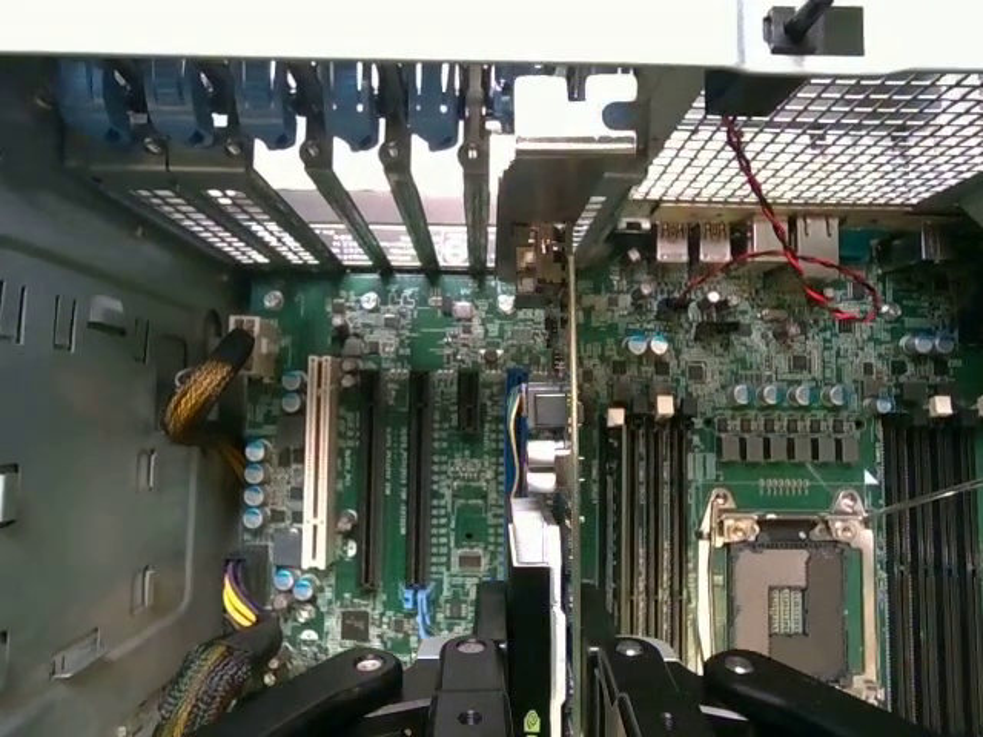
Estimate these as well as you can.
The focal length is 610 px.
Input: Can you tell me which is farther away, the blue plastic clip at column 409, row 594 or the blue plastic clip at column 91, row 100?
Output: The blue plastic clip at column 409, row 594.
